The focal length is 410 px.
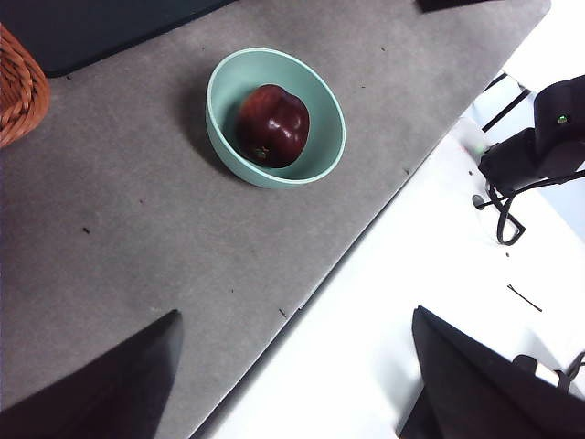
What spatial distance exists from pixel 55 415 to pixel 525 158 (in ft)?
1.58

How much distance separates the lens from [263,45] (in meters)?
0.42

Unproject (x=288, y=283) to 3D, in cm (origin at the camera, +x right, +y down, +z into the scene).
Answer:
(-0.9, 5.3, 34.9)

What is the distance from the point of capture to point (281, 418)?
31.2cm

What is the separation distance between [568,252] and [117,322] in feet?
1.78

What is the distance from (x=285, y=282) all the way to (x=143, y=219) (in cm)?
12.3

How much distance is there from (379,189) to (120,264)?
258mm

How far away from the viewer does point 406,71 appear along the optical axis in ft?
1.68

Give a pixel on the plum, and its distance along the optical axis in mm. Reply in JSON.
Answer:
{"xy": [271, 126], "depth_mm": 334}

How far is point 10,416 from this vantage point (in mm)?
72

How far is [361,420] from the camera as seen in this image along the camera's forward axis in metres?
0.34

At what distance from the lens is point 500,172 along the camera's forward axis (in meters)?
0.48

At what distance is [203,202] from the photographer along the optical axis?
337 millimetres

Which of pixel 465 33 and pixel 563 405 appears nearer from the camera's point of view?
pixel 563 405

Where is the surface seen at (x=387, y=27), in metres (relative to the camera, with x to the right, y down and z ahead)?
(0.109, -0.240, 0.520)

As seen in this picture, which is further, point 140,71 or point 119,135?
point 140,71

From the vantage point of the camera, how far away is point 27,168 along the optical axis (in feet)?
0.94

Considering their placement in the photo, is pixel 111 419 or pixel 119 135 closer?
pixel 111 419
